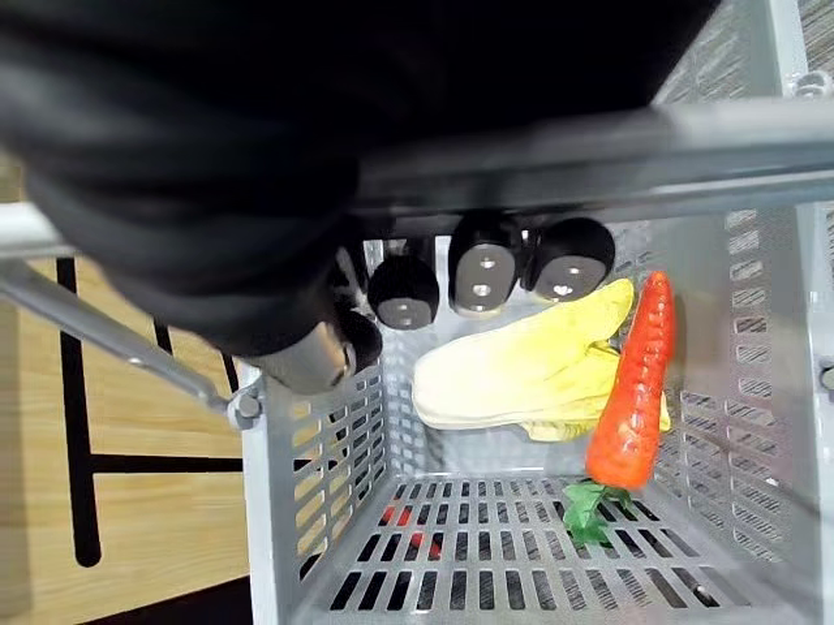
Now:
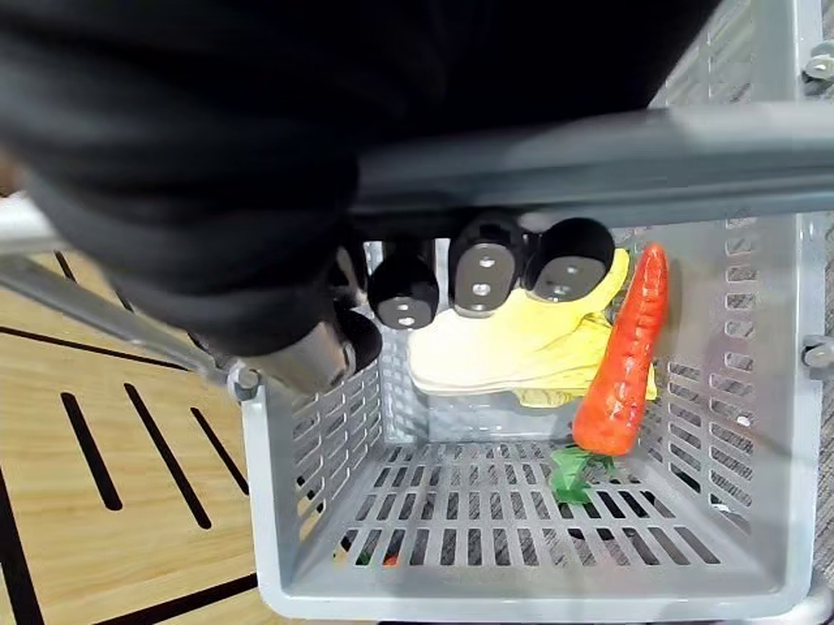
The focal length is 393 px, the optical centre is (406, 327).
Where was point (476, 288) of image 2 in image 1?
on the gripper
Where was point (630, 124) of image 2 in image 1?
on the gripper
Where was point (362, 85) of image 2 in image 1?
on the gripper
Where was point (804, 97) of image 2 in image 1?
out of view
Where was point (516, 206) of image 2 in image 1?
on the gripper
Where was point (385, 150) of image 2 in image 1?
on the gripper
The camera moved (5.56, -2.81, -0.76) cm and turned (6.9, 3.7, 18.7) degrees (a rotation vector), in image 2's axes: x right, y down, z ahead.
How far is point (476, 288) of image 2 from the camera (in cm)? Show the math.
Match in image 1: it moves with the camera, so can't triangulate
Estimated depth ~ 8.9 cm
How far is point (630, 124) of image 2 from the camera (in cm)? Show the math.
Match in image 1: it moves with the camera, so can't triangulate
Estimated depth ~ 6.4 cm
